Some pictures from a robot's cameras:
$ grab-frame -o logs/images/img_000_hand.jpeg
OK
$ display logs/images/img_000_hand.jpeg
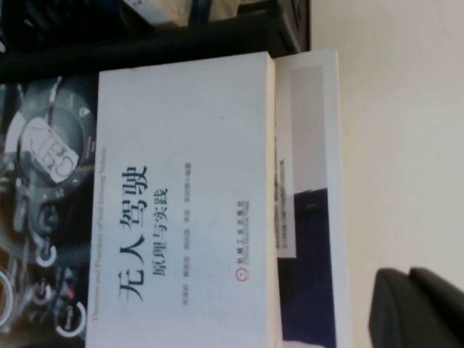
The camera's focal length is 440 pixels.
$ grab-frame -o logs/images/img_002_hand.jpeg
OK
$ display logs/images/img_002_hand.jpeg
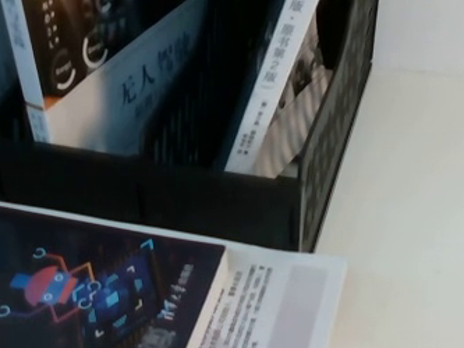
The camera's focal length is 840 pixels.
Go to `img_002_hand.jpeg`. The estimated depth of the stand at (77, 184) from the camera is 44.4 cm.
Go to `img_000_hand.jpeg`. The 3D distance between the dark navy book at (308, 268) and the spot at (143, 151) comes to 11.3 cm.
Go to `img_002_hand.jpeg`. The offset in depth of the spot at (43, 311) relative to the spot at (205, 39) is -12.1 cm.
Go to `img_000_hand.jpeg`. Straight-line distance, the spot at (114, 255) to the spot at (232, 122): 10.0 cm.
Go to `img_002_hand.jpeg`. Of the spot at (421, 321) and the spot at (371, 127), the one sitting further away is the spot at (371, 127).
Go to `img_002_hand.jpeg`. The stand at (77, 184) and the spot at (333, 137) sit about 15.9 cm from each other.
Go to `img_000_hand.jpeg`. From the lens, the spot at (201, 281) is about 22.9 cm away.
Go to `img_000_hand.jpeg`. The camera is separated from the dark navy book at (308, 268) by 23.8 cm.
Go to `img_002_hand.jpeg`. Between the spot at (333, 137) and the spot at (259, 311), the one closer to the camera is the spot at (259, 311).
